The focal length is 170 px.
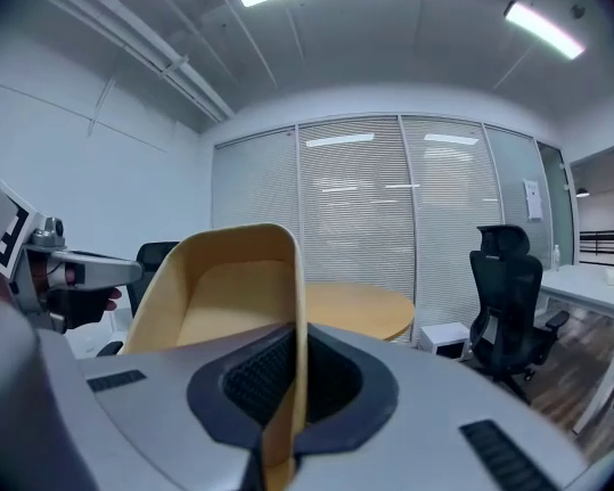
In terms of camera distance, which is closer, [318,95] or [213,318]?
[213,318]

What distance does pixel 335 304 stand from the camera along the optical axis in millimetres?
950

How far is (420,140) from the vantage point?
1.42 metres

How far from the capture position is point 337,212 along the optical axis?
160.6 centimetres

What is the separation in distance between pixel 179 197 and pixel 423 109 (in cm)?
291.9

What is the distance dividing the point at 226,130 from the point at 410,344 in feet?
10.70

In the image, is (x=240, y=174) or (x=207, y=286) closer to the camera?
(x=207, y=286)

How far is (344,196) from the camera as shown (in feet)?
5.22

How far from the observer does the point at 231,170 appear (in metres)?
1.82

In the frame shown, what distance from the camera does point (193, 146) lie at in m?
1.81

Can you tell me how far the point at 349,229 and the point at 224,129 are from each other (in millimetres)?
1987

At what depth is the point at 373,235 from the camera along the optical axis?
1550 mm

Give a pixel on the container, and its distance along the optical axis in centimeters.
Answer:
(226, 296), 15.0 centimeters

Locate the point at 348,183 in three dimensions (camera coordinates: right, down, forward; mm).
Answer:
(397, -594, 1581)

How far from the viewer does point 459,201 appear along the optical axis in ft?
4.46

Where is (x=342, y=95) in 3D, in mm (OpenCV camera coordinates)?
(407, -1704, 1554)

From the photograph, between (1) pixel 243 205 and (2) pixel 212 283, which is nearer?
(2) pixel 212 283

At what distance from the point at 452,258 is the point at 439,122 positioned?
1465 mm
